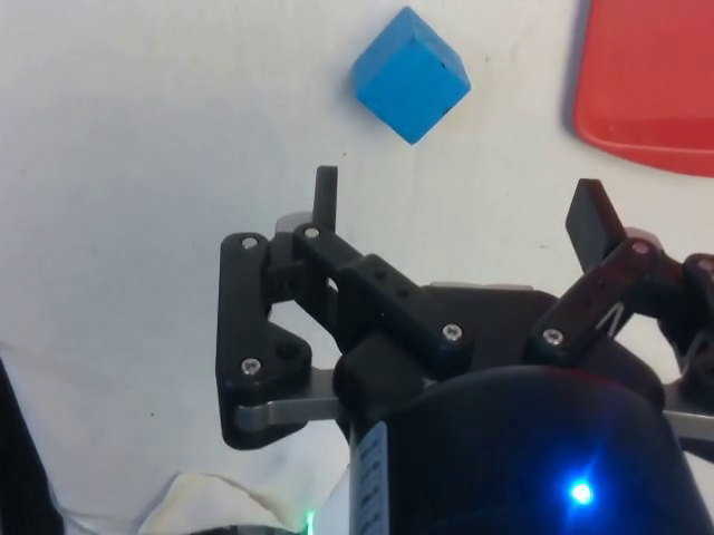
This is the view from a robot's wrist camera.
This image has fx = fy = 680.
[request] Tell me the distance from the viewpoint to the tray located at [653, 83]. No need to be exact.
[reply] I'd estimate 45 cm.
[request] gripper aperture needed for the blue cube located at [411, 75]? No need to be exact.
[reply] Just about 7 cm.
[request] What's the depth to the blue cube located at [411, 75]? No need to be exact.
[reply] Roughly 40 cm.
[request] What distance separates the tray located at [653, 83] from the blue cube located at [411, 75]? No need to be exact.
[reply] Roughly 17 cm in a straight line.
